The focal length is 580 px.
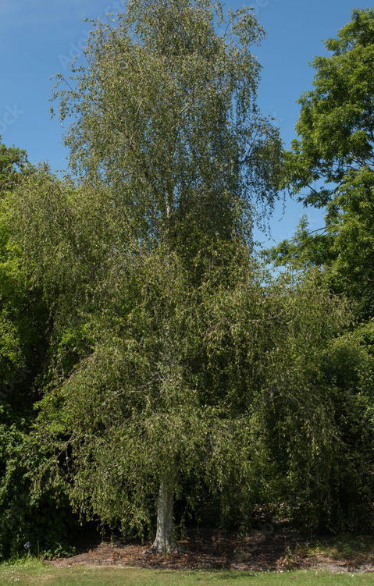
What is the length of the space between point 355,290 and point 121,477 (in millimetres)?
11174

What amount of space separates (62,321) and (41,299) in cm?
159

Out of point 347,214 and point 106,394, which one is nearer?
point 106,394

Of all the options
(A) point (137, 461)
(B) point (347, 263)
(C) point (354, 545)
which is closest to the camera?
(A) point (137, 461)

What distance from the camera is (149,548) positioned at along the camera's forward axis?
13823mm

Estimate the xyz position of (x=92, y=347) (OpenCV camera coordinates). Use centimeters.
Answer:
(-202, 117, 1235)

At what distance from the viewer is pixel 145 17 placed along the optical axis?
15.2 metres

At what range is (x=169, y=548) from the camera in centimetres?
1360

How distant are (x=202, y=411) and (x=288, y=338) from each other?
2.50 metres

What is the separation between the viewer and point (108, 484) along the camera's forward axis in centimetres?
1120

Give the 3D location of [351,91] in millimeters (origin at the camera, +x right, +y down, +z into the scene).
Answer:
(5672, -6944, 20127)

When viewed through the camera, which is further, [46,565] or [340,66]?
[340,66]

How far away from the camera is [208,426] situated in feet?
37.9

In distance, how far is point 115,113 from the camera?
14020 millimetres

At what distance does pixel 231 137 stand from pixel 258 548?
10.3m

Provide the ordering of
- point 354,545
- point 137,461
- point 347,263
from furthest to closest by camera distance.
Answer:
point 347,263 > point 354,545 > point 137,461

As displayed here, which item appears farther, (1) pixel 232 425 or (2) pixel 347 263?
(2) pixel 347 263

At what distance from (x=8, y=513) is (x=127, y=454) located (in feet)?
12.5

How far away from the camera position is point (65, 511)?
14.0 m

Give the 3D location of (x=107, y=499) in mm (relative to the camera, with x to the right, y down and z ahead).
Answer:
(-1538, 3990, 11211)

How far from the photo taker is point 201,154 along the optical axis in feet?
46.9

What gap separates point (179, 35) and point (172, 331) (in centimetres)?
812

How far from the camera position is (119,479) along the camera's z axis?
37.2 ft
